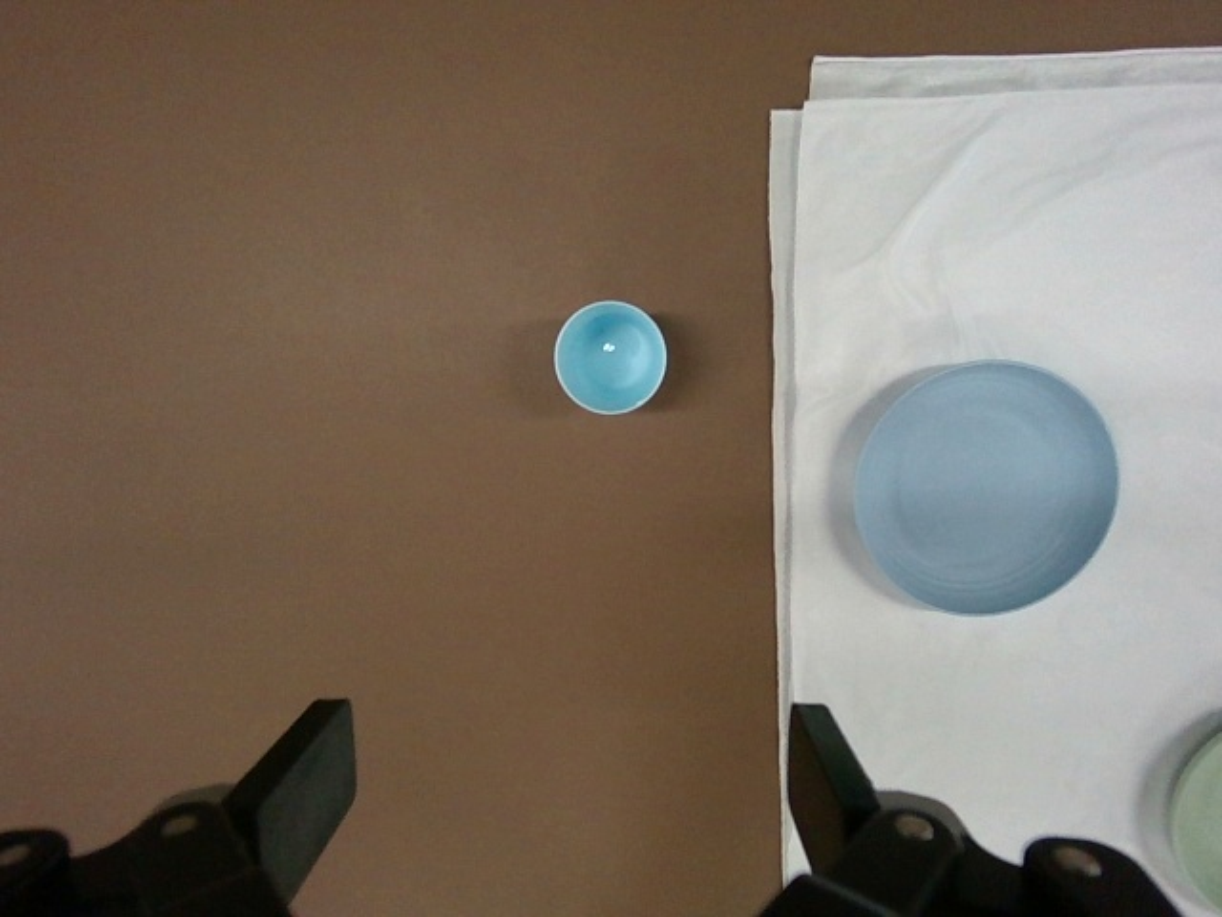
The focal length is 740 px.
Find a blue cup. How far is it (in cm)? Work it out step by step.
Pixel: (611, 360)
Edge pixels: (611, 300), (611, 415)
Apparent size = 415 - 300 = 115 px
Actual size ≈ 8.4 cm
Distance from the camera = focal length · actual size / apparent size = 740 · 8.4 / 115 = 54.1 cm
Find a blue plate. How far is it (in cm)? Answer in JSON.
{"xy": [986, 486], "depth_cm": 56.7}
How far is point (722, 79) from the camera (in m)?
0.543
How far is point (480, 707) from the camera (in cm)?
61.5
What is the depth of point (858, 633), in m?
0.591
